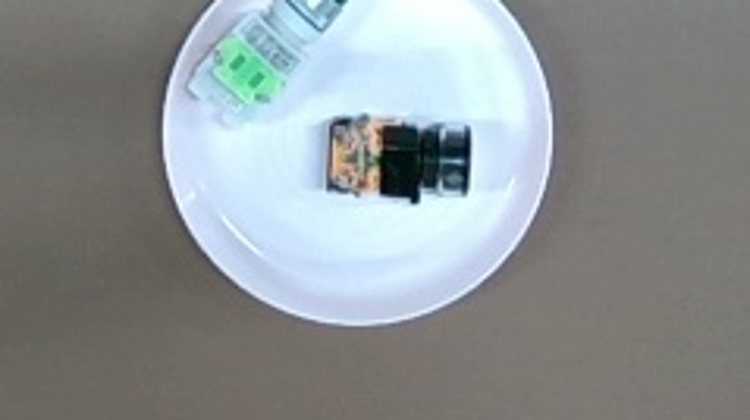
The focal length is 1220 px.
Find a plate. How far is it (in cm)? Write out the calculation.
Pixel: (359, 277)
Edge pixels: (161, 133), (553, 133)
Span in pixels = 553 - 161 = 392 px
True span ≈ 18.8 cm
Depth = focal length · true span / span in pixels = 1220 · 18.8 / 392 = 58.5 cm
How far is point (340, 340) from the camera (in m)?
0.608
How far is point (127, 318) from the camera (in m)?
0.611
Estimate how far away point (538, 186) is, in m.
0.583
